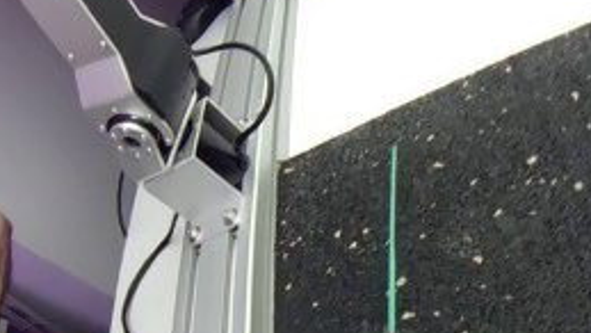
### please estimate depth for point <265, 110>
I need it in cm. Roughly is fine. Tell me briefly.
From the viewpoint of this photo, point <265, 110> is 42 cm away.

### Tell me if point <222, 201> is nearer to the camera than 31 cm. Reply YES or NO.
NO

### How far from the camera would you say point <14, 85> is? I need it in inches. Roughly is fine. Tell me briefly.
The distance from the camera to point <14, 85> is 49 in.

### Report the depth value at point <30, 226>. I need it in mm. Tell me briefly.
The distance from the camera to point <30, 226> is 1209 mm.

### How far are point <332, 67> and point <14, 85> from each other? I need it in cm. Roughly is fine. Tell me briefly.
Point <332, 67> and point <14, 85> are 111 cm apart.

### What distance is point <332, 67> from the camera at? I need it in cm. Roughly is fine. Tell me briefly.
Point <332, 67> appears at a camera distance of 50 cm.

